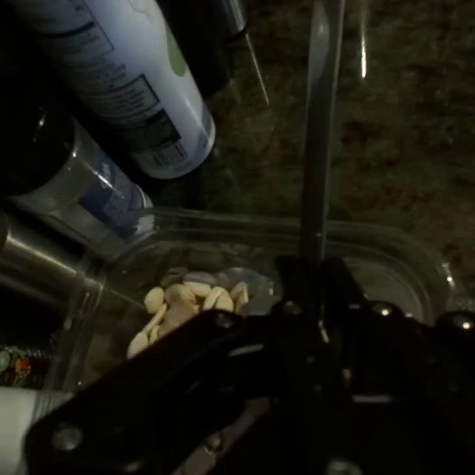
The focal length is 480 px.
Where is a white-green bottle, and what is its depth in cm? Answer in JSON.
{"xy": [105, 37], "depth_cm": 18.1}
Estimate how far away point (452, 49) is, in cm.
25.8
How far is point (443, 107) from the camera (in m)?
0.248
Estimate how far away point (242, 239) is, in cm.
24.6
